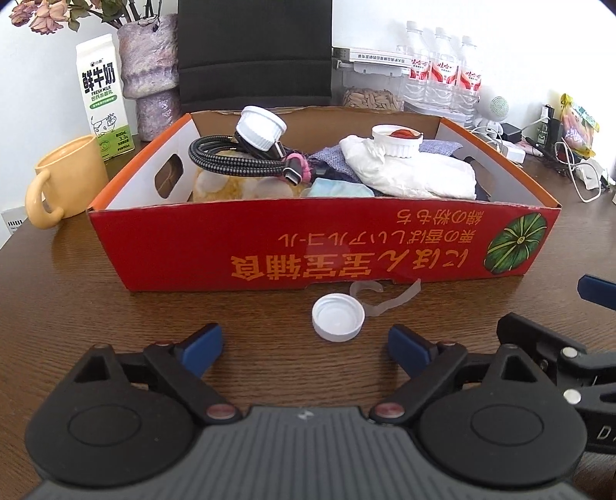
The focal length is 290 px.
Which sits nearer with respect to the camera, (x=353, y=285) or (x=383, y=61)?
(x=353, y=285)

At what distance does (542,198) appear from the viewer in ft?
0.552

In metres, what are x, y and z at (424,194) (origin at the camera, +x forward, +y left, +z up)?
(0.173, -0.077, 0.041)

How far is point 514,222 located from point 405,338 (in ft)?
0.379

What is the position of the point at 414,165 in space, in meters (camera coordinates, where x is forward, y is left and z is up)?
(0.194, -0.080, 0.067)

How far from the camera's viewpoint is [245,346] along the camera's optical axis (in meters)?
0.155

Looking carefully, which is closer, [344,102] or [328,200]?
[328,200]

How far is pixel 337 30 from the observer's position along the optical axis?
41.4 centimetres

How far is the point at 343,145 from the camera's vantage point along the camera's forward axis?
216mm

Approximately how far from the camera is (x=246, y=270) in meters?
0.169

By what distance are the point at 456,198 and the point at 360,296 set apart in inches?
3.77

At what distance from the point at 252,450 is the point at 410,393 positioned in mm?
42

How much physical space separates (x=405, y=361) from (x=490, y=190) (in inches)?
8.37

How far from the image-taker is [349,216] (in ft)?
0.478

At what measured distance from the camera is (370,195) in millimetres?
168

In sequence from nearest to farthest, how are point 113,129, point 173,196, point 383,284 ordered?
point 383,284, point 173,196, point 113,129

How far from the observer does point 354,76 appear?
15.28 inches
